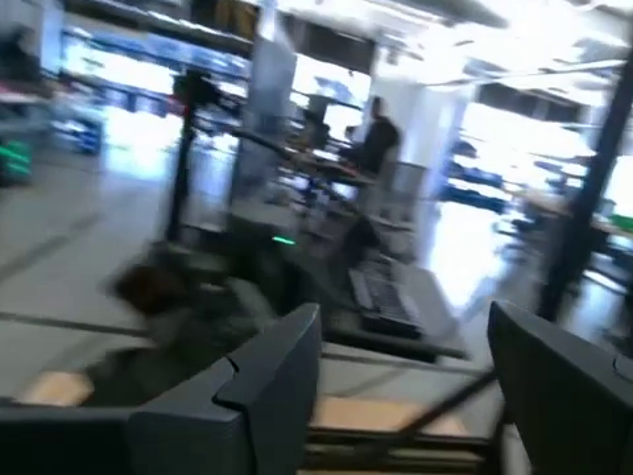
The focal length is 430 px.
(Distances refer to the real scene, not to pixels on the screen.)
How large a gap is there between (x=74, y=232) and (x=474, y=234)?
406.8 centimetres

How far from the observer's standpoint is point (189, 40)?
15.783 ft

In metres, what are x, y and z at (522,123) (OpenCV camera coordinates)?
(2.407, -1.334, 4.750)

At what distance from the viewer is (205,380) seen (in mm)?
69

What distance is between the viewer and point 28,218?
3602mm

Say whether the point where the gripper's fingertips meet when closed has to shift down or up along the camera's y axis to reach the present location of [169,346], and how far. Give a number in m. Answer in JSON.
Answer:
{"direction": "down", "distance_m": 0.055}

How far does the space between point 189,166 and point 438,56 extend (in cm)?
457.6

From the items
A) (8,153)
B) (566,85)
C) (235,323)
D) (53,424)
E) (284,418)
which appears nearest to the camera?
(53,424)

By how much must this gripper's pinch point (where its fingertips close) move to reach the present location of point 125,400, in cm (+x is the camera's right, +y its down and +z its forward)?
(-14.1, 8.3, 17.4)

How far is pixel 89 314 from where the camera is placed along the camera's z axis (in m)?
2.494

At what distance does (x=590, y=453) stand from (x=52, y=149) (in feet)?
18.992

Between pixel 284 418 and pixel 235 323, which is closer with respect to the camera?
pixel 284 418

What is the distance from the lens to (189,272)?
353 millimetres

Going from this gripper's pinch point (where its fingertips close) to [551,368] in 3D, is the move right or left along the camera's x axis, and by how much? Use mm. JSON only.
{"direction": "right", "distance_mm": 20}

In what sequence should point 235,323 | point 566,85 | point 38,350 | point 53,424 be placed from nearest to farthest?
point 53,424
point 235,323
point 38,350
point 566,85

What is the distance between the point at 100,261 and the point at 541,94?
471.7 cm

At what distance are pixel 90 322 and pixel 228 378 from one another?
266.3 centimetres

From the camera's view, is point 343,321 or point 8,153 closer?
point 343,321

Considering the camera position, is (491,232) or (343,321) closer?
(343,321)

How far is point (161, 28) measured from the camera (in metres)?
4.770

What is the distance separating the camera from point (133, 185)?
5.161 metres

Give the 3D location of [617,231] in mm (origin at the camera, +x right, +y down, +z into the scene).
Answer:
(2645, -54, 3470)

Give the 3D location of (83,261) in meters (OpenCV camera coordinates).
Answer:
(-1.575, 0.167, 3.076)

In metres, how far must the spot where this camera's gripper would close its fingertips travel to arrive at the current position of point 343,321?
0.906

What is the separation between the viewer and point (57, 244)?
326.1 cm

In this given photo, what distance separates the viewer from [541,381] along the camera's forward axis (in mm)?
75

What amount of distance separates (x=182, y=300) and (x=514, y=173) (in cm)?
520.1
